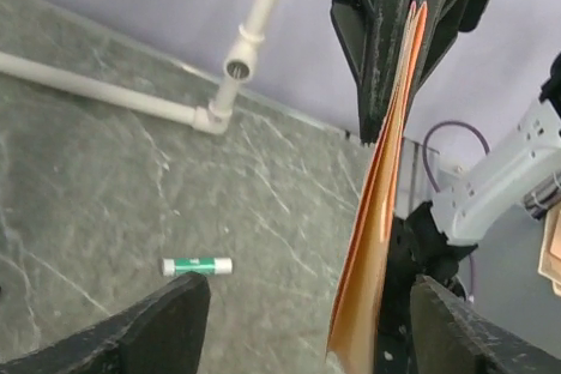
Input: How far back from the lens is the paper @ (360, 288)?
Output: around 141 millimeters
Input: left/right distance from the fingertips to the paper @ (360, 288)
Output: right: 15 millimeters
